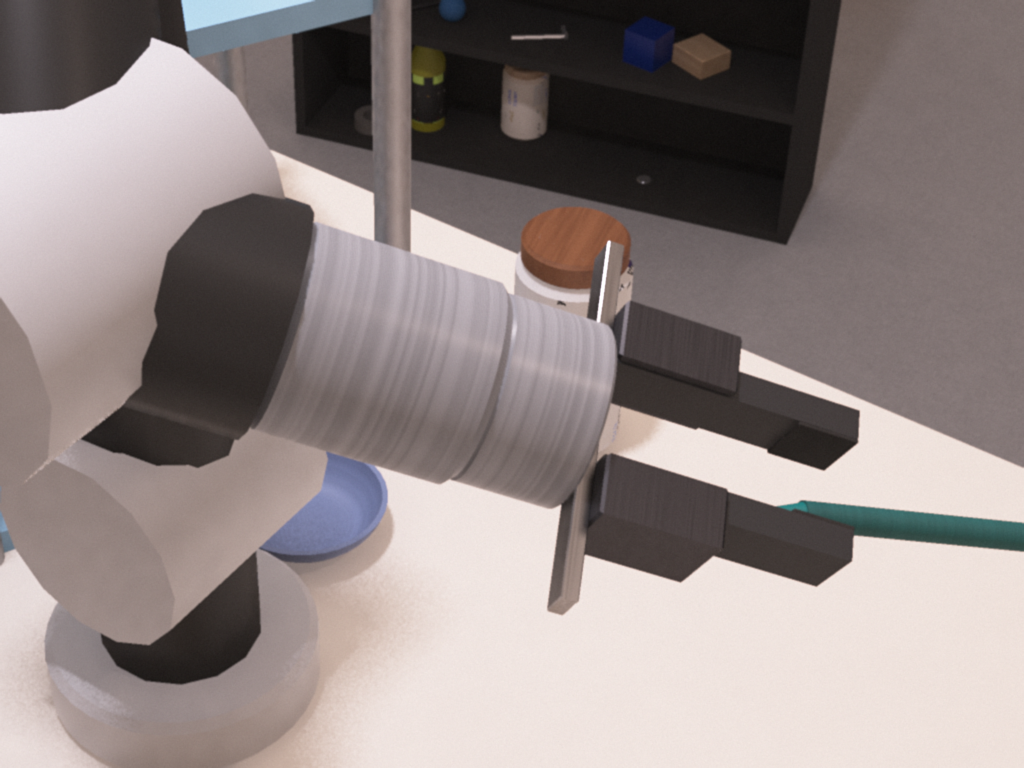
which is nearer, the point at column 522, row 291 or the point at column 591, row 527

the point at column 591, row 527

Say the depth of the point at column 350, row 217. Measure in inches.

around 49.2 inches

So how far is the point at column 257, row 643 from the point at column 350, row 217 in inches?

around 16.1 inches

Let me check the distance from the point at column 252, row 630 to the point at column 591, row 527. Measure in inches.

around 13.6 inches

From this vantage point, how far off is the point at column 257, row 643 in inches?

around 35.9 inches

Estimate the distance between the camera and the point at column 1018, row 747. Measure in inches.

around 36.4 inches

Say the depth of the point at column 252, row 630. Measure in inches.

around 35.6 inches

